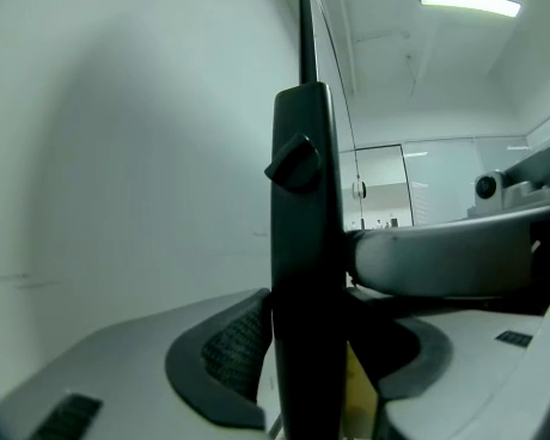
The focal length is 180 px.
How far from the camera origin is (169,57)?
35.5 centimetres

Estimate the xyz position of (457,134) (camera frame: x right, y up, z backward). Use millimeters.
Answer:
(2679, 1236, -1656)

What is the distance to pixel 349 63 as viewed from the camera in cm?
176.3

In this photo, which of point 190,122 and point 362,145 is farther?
point 362,145

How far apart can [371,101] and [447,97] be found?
1334 millimetres

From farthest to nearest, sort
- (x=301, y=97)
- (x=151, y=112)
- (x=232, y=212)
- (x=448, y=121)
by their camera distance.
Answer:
(x=448, y=121) > (x=232, y=212) > (x=151, y=112) > (x=301, y=97)

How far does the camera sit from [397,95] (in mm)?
2062

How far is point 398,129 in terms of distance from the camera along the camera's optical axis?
2099mm

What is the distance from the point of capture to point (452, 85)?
157.4 centimetres

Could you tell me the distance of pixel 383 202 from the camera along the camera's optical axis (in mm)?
2302

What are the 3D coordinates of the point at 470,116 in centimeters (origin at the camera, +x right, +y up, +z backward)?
(297.9, 156.3, -150.3)

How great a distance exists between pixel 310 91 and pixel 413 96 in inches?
133.89

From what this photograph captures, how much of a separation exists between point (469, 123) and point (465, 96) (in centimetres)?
55.2

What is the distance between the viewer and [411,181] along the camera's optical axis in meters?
2.044

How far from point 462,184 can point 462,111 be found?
124.8 centimetres

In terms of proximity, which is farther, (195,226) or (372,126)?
(372,126)

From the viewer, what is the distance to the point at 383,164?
7.486 ft
